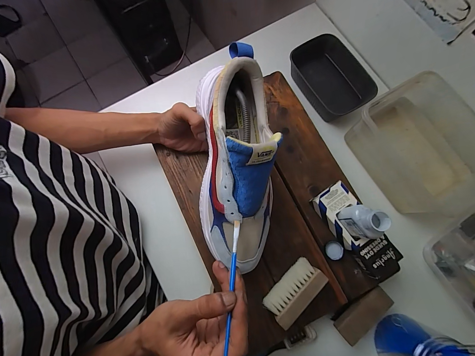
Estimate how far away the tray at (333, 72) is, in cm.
44.3
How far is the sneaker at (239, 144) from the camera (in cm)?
28.9
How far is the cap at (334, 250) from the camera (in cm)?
35.2
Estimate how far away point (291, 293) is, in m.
0.316
